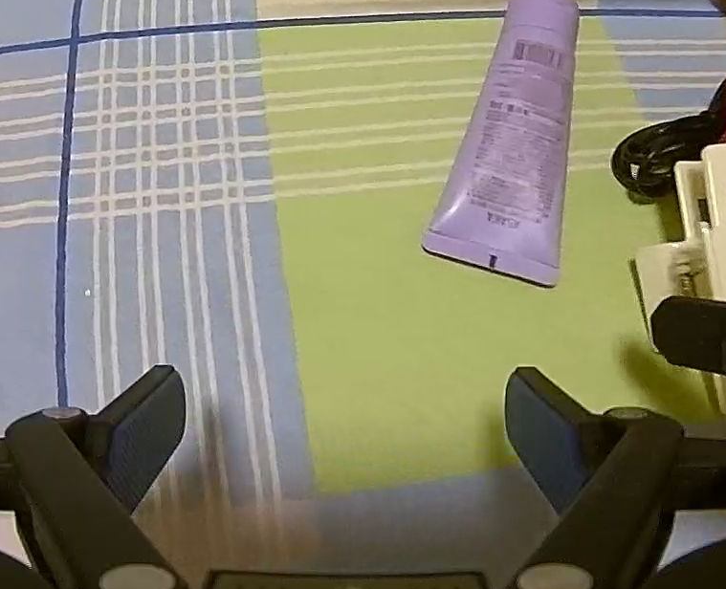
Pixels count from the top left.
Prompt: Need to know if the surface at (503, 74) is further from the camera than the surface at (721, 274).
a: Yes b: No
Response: a

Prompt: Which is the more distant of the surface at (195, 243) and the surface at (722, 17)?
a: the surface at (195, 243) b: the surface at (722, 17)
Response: b

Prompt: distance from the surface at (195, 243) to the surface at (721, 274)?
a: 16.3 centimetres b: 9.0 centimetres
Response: a

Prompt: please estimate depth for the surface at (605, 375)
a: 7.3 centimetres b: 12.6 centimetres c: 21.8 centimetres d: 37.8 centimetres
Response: c

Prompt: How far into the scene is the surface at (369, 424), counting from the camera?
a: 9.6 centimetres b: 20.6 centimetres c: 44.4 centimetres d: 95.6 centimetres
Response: b

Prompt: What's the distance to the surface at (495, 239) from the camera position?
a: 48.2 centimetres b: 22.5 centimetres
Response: b

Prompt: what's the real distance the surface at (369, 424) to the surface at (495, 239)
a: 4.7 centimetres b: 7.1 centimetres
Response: b

